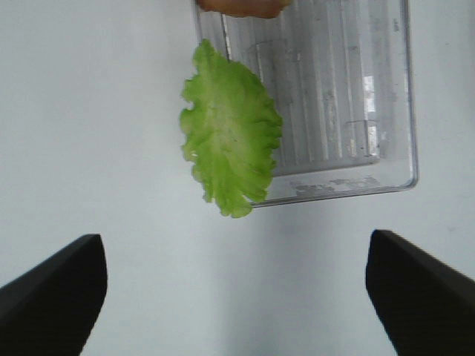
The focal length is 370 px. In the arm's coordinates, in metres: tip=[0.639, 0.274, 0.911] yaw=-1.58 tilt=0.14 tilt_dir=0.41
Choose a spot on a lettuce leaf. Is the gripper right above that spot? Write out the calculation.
Lettuce leaf: pixel (231, 141)
Spot straight below the gripper: (243, 156)
Offset right in the image ~ -0.009 m
Offset up in the image ~ 0.012 m
Image right, in the arm's axes = (cos(yaw), sin(yaw)) = (cos(-1.58), sin(-1.58)) = (-0.009, -1.000)
Image up, in the arm's axes = (-sin(yaw), cos(yaw)) = (1.000, -0.009)
Move = offset right * image right + offset up * image up = -0.009 * (-0.009, -1.000) + 0.012 * (1.000, -0.009) = (0.012, 0.009) m
Target = tip + move = (0.639, 0.274) + (0.012, 0.009) = (0.651, 0.283) m
Distance to move = sqrt(0.012**2 + 0.009**2) = 0.015 m
Lined up (within 0.02 m)? 0.015 < 0.02, so yes
